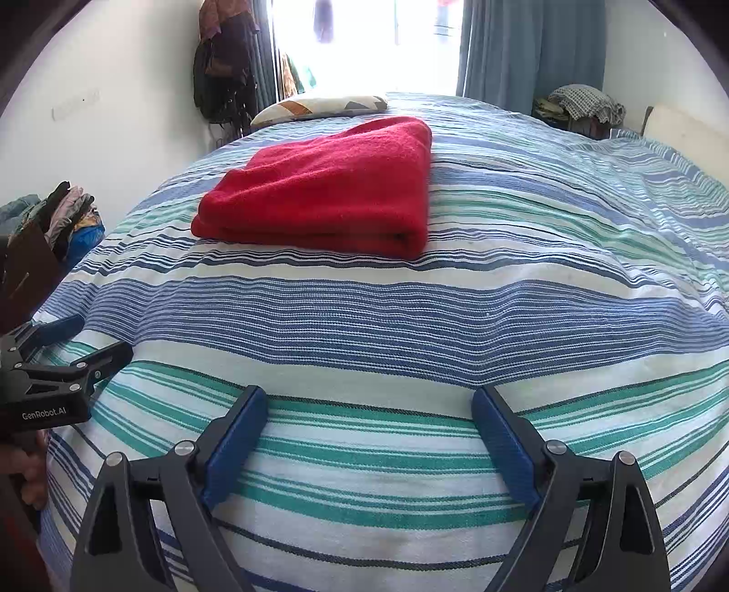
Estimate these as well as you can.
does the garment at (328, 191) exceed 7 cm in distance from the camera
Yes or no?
Yes.
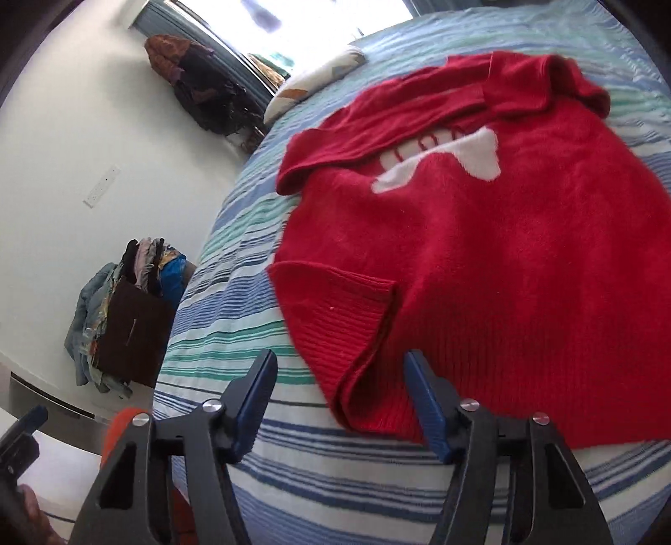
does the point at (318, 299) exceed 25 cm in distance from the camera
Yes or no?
No.
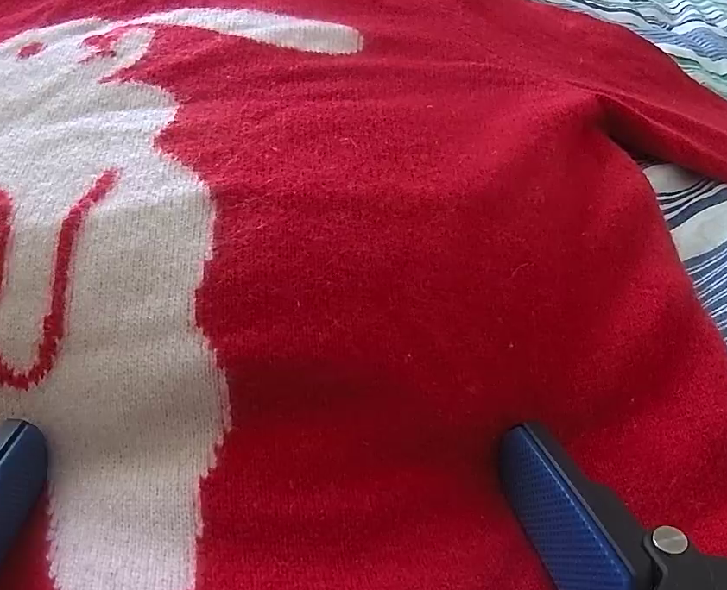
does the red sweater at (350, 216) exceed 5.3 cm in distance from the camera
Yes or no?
Yes.
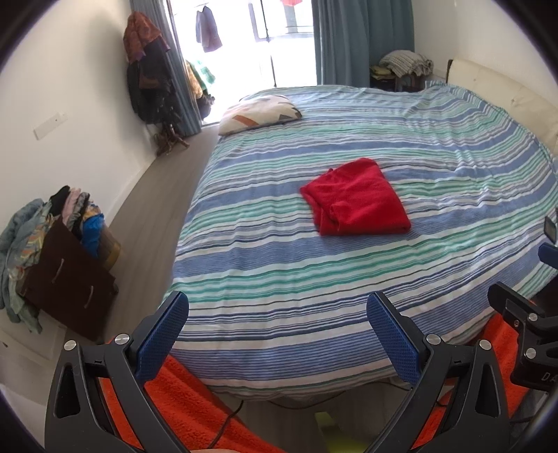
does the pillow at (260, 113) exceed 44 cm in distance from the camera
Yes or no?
Yes.
